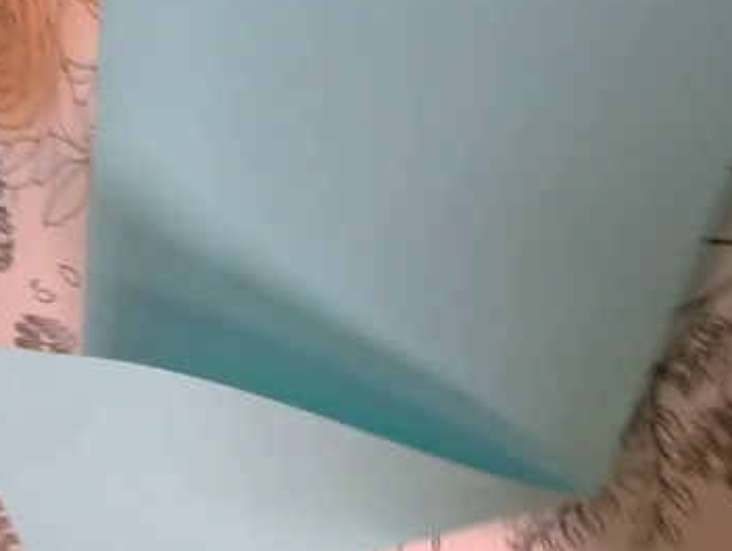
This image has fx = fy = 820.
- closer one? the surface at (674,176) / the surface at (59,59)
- The surface at (674,176)
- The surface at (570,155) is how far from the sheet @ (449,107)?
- 0.6 in
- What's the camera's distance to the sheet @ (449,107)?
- 3.9 in
